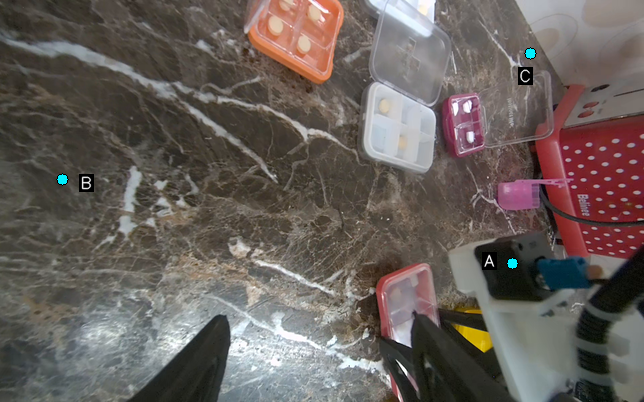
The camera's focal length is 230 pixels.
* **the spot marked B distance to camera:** 0.12 m
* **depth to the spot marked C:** 0.40 m
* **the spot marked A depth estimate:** 0.13 m
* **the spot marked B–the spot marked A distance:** 0.26 m
